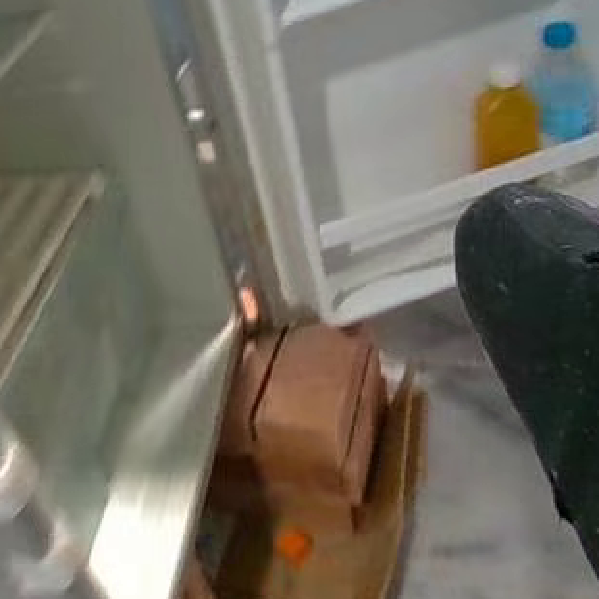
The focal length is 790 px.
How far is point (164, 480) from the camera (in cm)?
72.8
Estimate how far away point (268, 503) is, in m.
0.91
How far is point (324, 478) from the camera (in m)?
0.85
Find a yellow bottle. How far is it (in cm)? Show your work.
Pixel: (509, 112)
Edges: (505, 62), (509, 160)
Size in pixels = √((509 − 505)² + (160 − 62)²) = 98 px
Actual size ≈ 9.7 cm
Depth = focal length × actual size ÷ size in pixels = 790 × 9.7 ÷ 98 = 78.2 cm
